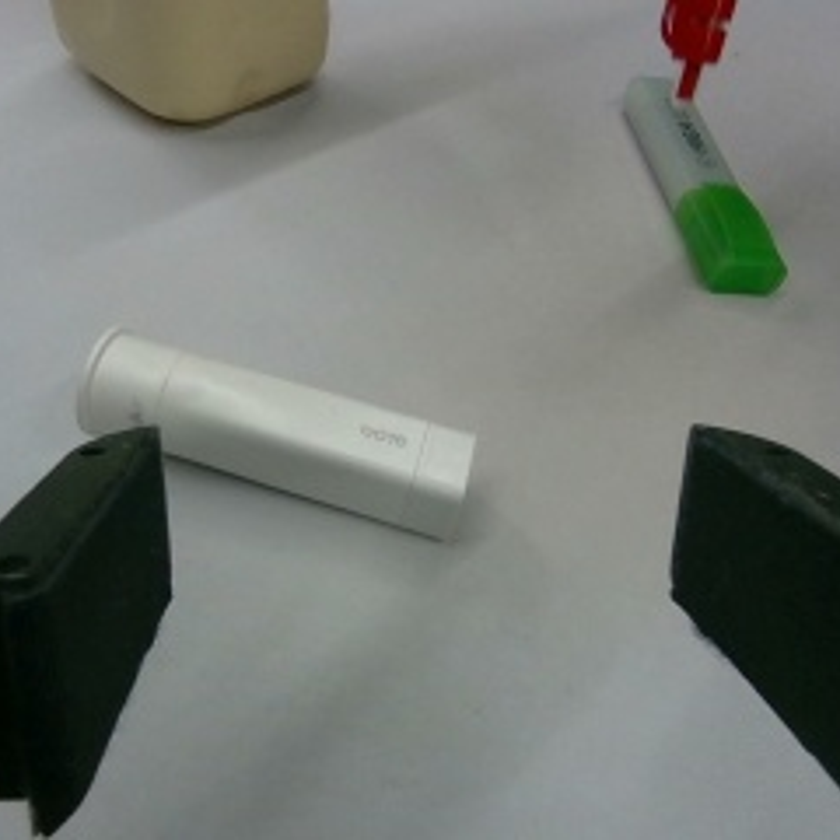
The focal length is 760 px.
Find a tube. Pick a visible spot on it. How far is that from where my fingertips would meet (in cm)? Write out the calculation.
Where the fingertips would meet: pixel (424, 470), depth ≈ 11.4 cm
Tube: pixel (274, 428), depth ≈ 16.9 cm
Forward = object depth - fingertip depth = 16.9 - 11.4 = 5.5 cm
Right of the fingertips ≈ -2.8 cm
Down from the fingertips ≈ -0.6 cm
Distance = √(forward² + right² + down²) = √(5.5² + (-2.8)² + (-0.6)²) = 6.2 cm
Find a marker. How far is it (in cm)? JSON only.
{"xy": [705, 183], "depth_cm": 26.2}
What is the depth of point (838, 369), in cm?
23.1
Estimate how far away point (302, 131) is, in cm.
28.4
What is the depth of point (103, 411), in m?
0.172
